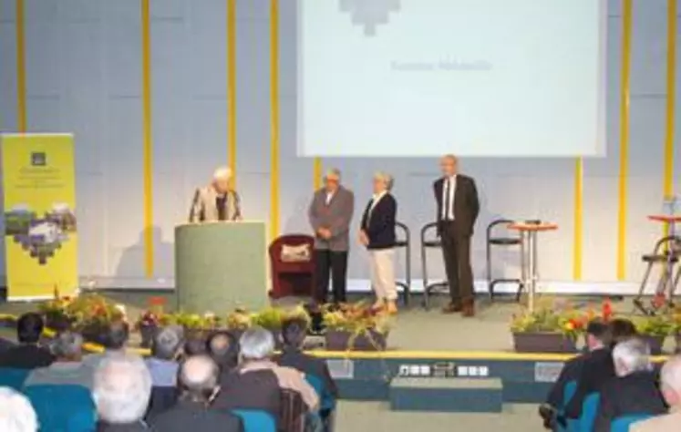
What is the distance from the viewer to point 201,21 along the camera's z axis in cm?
1266

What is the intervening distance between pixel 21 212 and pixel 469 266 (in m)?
4.36

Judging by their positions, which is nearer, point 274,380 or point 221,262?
point 274,380

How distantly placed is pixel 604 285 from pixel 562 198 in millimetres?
965

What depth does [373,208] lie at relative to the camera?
1082 centimetres

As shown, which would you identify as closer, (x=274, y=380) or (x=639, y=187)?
(x=274, y=380)

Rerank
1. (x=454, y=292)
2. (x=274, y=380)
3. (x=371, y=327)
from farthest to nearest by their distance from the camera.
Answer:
(x=454, y=292)
(x=371, y=327)
(x=274, y=380)

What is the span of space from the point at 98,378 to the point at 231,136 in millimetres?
8801

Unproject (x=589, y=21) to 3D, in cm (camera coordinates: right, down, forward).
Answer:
(236, -185, 1180)

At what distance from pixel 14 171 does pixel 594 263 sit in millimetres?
5763

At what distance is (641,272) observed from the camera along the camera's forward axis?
12359 mm

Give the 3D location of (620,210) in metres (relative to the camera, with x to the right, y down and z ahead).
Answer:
(2.79, -0.05, 12.39)

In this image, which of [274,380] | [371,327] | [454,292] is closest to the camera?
[274,380]

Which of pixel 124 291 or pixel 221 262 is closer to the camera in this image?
pixel 221 262

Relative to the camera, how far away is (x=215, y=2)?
12.7m

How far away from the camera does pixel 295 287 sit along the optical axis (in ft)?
38.5

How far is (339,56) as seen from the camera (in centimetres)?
1198

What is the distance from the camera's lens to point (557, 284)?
1242 cm

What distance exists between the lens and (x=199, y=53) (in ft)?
41.6

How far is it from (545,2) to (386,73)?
5.43ft

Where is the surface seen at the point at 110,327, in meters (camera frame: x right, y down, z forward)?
(-1.19, 0.58, 6.45)

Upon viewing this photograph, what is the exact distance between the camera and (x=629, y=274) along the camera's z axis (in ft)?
40.7

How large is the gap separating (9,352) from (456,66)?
6440mm
